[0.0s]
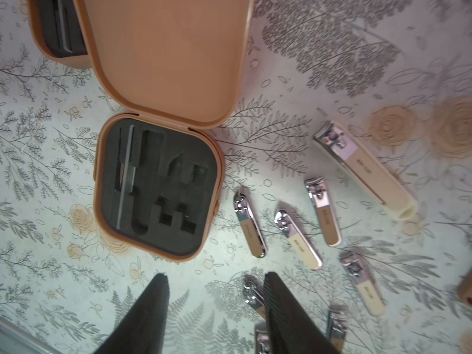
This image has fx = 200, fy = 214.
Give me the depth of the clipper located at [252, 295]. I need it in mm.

185

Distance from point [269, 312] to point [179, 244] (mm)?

105

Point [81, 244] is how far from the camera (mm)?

199

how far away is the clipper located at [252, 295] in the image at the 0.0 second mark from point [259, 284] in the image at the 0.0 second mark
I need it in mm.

11

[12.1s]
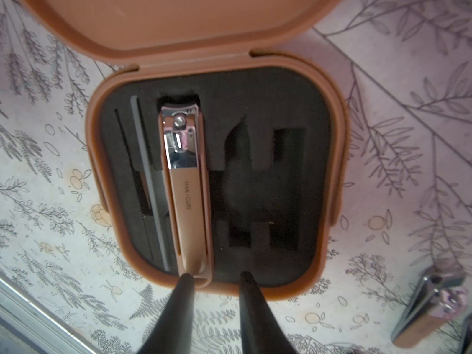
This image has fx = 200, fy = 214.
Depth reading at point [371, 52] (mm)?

81

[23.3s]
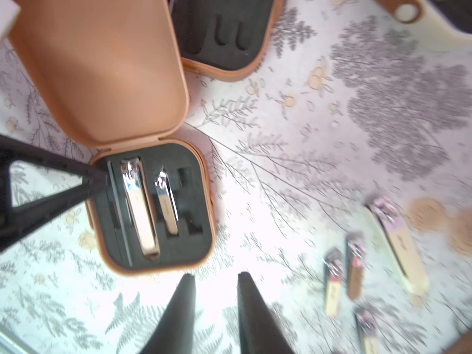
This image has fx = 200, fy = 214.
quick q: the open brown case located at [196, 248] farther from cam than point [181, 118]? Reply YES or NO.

YES

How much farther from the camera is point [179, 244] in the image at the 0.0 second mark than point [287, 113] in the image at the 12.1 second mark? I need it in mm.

94

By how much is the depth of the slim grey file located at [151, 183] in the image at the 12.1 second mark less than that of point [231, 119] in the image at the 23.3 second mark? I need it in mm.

78

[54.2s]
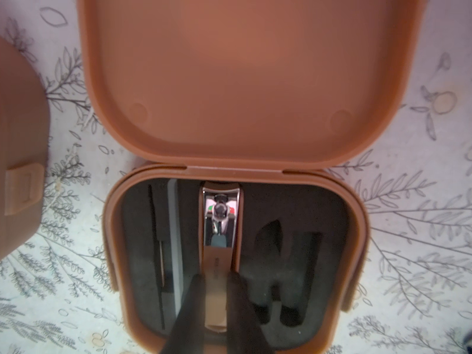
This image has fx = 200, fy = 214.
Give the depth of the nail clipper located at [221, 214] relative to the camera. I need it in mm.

84

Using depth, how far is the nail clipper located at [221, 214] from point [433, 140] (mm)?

95

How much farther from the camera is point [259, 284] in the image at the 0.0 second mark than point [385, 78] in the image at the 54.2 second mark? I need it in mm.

117

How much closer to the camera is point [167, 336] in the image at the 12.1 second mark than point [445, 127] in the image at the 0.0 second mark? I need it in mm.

94

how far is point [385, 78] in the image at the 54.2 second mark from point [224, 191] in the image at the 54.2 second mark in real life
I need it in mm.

67

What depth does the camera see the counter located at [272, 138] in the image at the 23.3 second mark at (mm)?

177

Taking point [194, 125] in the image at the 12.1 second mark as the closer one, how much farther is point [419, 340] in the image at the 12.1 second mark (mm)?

41

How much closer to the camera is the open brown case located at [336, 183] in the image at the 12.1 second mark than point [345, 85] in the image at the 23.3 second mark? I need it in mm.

91

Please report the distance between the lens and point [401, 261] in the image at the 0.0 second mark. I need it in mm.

173

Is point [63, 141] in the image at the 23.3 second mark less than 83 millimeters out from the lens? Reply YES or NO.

NO

